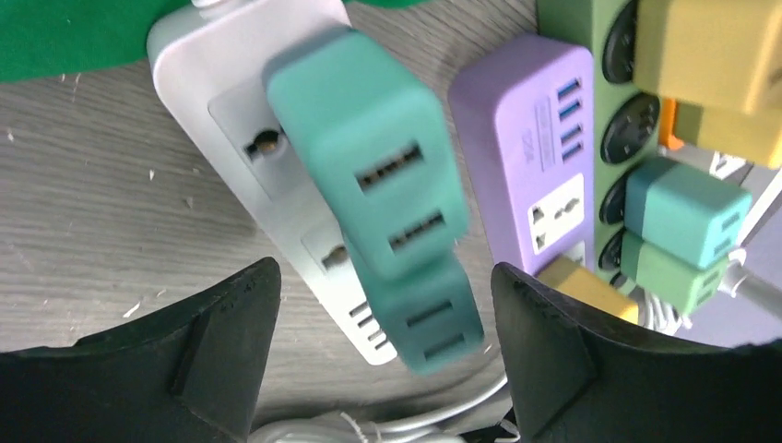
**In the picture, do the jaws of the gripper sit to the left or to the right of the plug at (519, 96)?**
left

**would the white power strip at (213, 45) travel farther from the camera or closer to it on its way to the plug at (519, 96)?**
farther

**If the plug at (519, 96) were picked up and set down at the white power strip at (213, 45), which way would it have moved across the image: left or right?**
left

